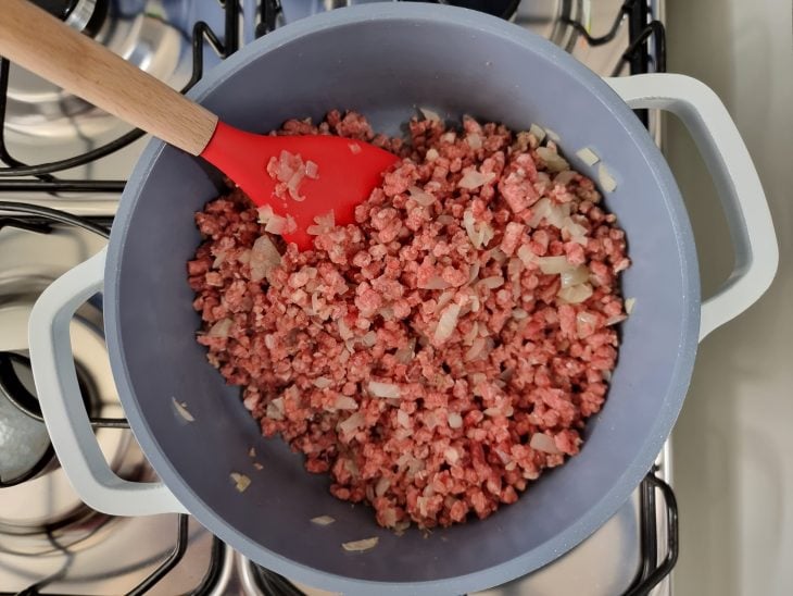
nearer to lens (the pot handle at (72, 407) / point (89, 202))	pot handle at (72, 407)
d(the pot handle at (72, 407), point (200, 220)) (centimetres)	10.6
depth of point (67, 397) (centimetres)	42.1
